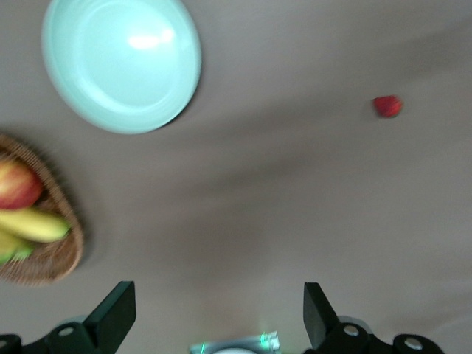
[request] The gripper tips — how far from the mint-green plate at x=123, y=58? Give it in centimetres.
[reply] About 35.5 cm straight-line.
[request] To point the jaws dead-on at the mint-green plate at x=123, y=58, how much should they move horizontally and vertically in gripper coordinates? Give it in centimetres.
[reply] In gripper coordinates, pointing the fingers straight at the mint-green plate at x=123, y=58 calls for a shift of 14.8 cm left and 20.9 cm up.
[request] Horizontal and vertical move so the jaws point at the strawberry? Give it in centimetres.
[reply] The move is 22.3 cm right and 14.6 cm up.
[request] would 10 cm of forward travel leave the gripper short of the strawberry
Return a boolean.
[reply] True
